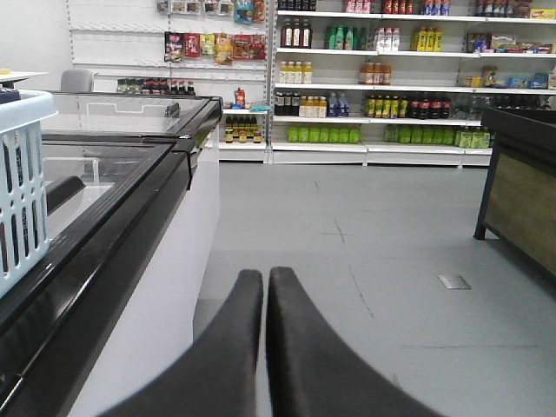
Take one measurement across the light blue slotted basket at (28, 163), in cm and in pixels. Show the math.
Real size: about 16.4 cm
Edges: (28, 90), (28, 271)
Apparent size = 271 - 90 = 181 px
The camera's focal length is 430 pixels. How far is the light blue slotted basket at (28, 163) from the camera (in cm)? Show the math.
Depth = focal length * real size / apparent size = 430 * 16.4 / 181 = 39.0 cm
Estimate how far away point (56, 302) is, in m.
0.344
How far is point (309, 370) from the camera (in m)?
0.068
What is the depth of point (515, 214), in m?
2.199
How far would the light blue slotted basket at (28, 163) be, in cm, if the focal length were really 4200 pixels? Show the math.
Depth = focal length * real size / apparent size = 4200 * 16.4 / 181 = 380.6 cm
